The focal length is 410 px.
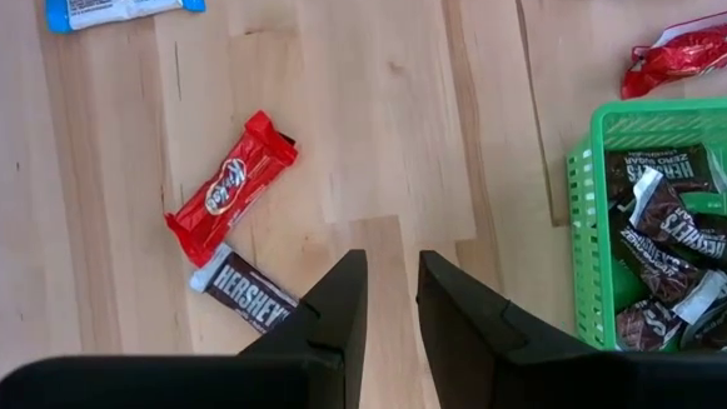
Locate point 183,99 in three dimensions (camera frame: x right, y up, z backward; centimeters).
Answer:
(-11.1, 6.5, -25.0)

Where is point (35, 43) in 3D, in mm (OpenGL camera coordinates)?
(-208, 102, -256)

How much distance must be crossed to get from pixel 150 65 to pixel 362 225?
0.165 m

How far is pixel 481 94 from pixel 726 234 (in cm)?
14.6

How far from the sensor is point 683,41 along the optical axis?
0.725ft

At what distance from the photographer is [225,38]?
0.819ft

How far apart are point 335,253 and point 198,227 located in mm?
81

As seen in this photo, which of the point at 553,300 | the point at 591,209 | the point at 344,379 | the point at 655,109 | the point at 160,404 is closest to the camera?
the point at 160,404

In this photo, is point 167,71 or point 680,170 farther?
point 167,71

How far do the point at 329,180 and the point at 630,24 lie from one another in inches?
7.82

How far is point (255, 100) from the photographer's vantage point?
0.247 meters

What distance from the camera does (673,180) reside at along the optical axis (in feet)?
0.718

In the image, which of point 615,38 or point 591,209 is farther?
point 615,38

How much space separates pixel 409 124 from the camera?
24.2 cm

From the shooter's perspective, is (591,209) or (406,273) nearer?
(591,209)

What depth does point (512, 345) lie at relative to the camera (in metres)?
0.061

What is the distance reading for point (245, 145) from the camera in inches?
9.29

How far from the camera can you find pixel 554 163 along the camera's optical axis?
23.7cm

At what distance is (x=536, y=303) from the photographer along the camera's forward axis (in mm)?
235

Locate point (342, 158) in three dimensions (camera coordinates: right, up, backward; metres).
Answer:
(-0.013, 0.028, -0.244)

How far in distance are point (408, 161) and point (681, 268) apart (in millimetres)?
153

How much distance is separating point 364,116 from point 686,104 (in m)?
0.156

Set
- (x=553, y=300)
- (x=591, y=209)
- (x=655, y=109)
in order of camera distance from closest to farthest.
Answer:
(x=655, y=109) < (x=591, y=209) < (x=553, y=300)
